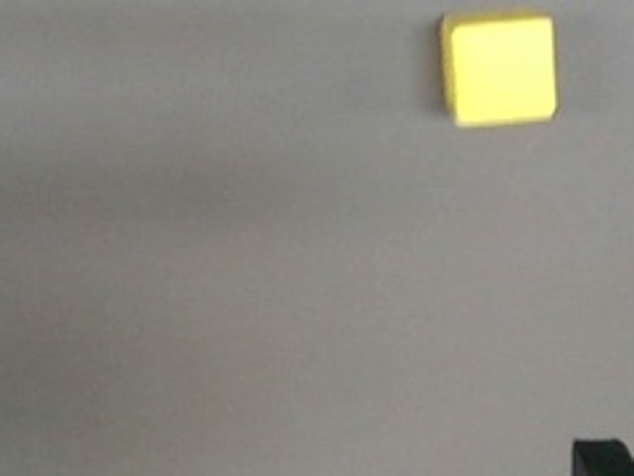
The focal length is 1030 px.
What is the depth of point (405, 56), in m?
0.56
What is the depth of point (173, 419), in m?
0.60
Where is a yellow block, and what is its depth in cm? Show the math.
Position in the image: (500, 56)
Edges: (496, 11), (501, 122)
Span in the image = √((501 - 496)² + (122 - 11)²) = 111 px
True span ≈ 5.6 cm
Depth = focal length · true span / span in the image = 1030 · 5.6 / 111 = 52.0 cm
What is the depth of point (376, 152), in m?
0.57
